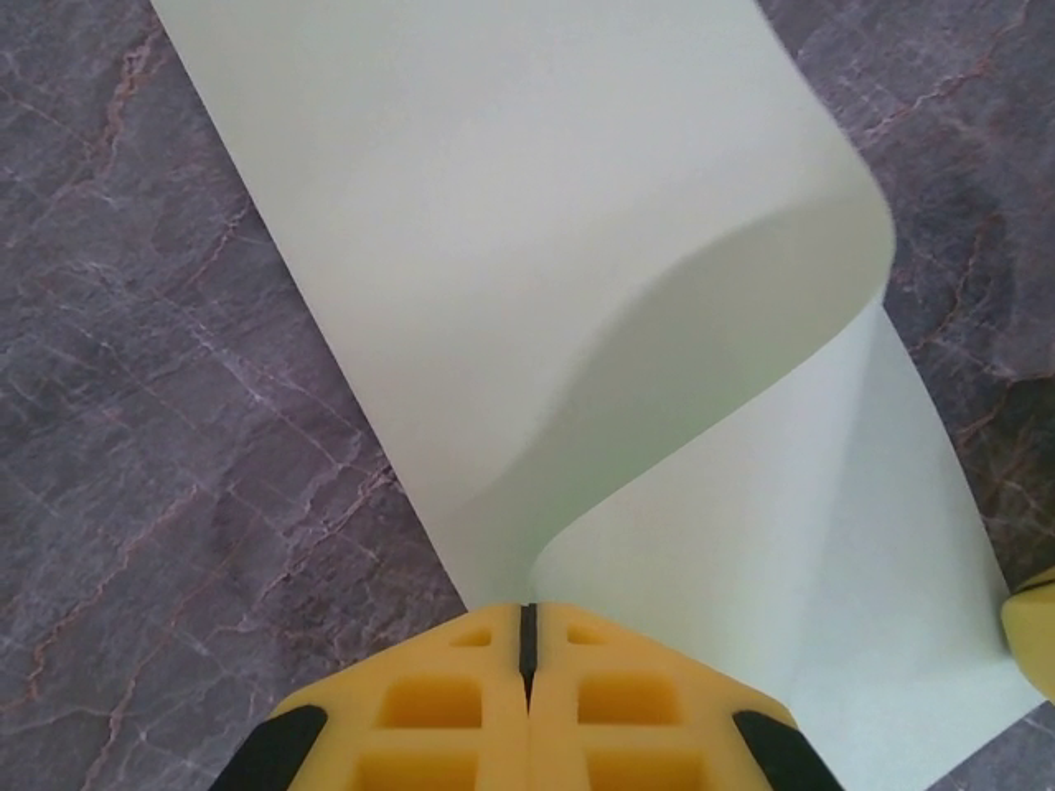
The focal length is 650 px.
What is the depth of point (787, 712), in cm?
6.3
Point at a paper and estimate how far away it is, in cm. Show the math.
Location: (584, 238)
Edges: (395, 469), (885, 215)
Apparent span = √((885 - 395)² + (469 - 215)²) = 552 px
Actual span ≈ 10.6 cm
Distance = focal length × actual span / apparent span = 650 × 10.6 / 552 = 12.5 cm
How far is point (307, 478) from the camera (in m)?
0.111
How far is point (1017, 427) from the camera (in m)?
0.128
